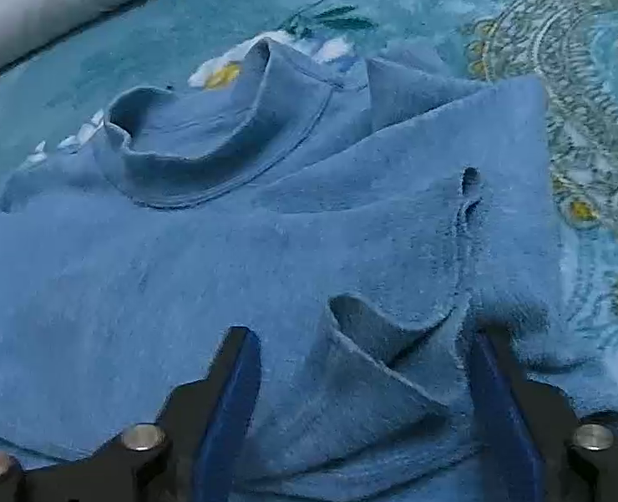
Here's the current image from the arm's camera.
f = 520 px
How far is the spot at pixel (x=349, y=286) from where the picture was taken? Report lengths in metres. Number only.
0.151
How far is the spot at pixel (x=513, y=234) from where the picture was taken? Report lengths in metres. Number only.
0.131
How far is the spot at pixel (x=372, y=47) from where the picture was taken? Report lengths in metres. Number only.
0.239
How far is the spot at pixel (x=272, y=330) from where the picture was taken? Report lengths in metres. Number only.
0.156
How far is the spot at pixel (x=402, y=205) from where the picture was taken? Report lengths in metres. Number only.
0.154
How far is the spot at pixel (x=228, y=174) from where the picture was taken? Report lengths in metres. Number only.
0.209
Guess how far the spot at pixel (x=7, y=286) is from the lens. Report lengths in metres. Number only.
0.225
